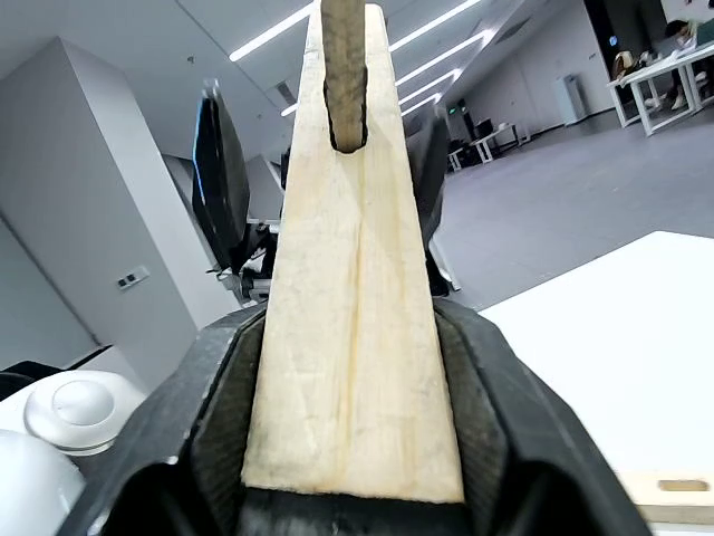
Estimate how far from the lens the slotted leg at pixel (x=351, y=313) is. Tell me briefly.

About 8 centimeters from the camera.

With the spot at (x=395, y=375) as zero, what's the depth of the spot at (x=619, y=353)? Tell me briefly.

36 centimeters.

Please identify which of the spot at (x=464, y=354) and the spot at (x=346, y=133) is nearest the camera. Tell me briefly.

The spot at (x=464, y=354) is nearer.

